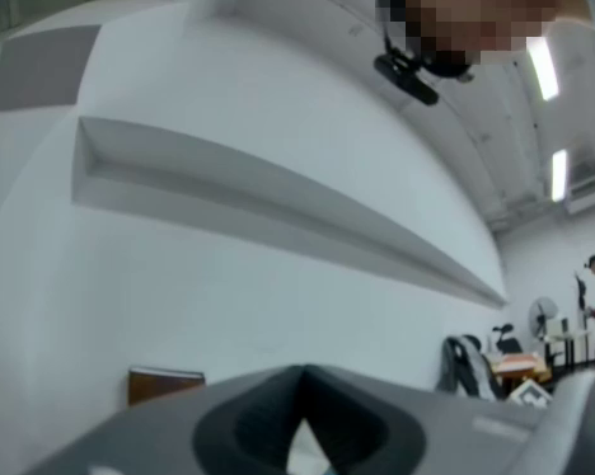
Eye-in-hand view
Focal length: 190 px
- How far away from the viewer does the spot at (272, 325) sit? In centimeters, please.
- About 45.3 cm
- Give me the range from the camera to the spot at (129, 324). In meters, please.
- About 0.300 m
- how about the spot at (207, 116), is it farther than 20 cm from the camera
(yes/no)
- Yes
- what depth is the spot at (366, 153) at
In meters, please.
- About 0.753 m
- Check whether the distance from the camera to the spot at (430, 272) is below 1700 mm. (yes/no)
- Yes
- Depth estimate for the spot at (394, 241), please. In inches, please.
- About 30.6 in
